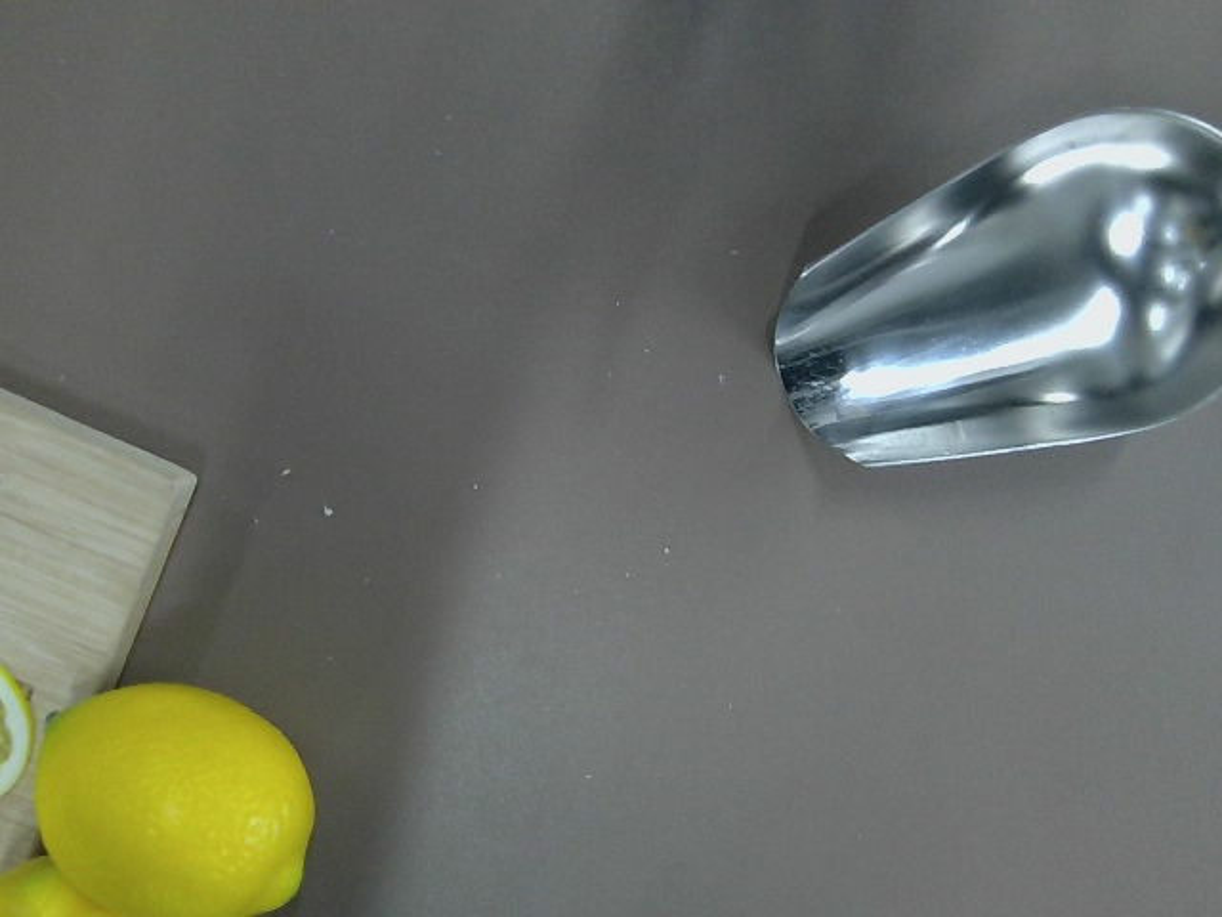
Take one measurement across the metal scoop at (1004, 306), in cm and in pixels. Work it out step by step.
Physical size ≈ 9.2 cm
Endpoints: (984, 161), (1025, 452)
Size in the image = sqrt((1025 - 984)^2 + (452 - 161)^2) = 294 px
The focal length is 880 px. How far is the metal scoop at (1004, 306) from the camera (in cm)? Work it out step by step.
Distance from the camera = focal length * physical size / size in the image = 880 * 9.2 / 294 = 27.5 cm
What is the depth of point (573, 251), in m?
0.30
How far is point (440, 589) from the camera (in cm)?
31.1
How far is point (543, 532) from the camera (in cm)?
30.9
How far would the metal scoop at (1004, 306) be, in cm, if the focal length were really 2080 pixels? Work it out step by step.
Distance from the camera = focal length * physical size / size in the image = 2080 * 9.2 / 294 = 65.1 cm
